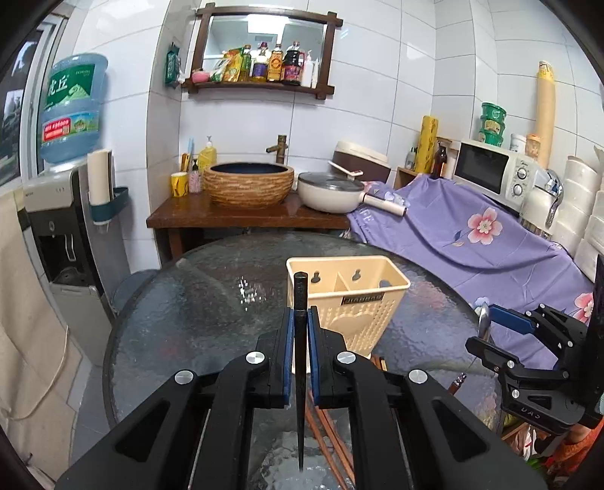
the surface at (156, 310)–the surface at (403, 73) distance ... 1.63 metres
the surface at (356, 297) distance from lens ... 0.24 metres
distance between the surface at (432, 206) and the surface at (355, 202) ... 0.41 metres
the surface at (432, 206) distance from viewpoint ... 0.96 metres
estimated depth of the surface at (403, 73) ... 0.99 metres
